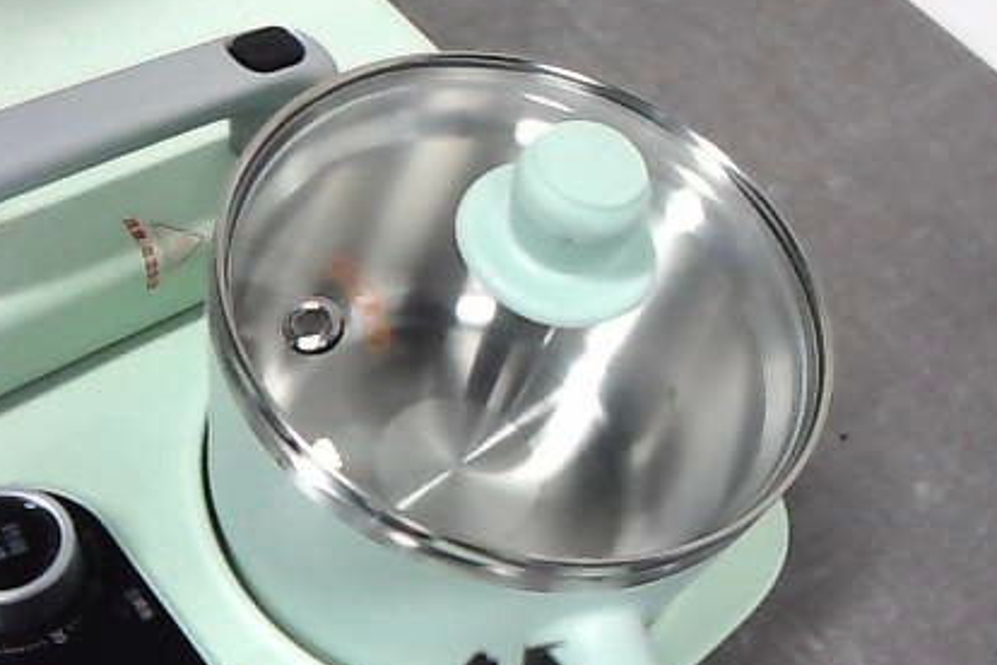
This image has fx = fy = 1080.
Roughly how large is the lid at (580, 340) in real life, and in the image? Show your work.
Physical span ≈ 15.4 cm
Endpoints: (222, 219), (819, 422)
Span in the image = √((819 - 222)² + (422 - 219)²) = 631 px
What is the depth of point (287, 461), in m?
0.24
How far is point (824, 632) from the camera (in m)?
0.41
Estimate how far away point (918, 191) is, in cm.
56.3
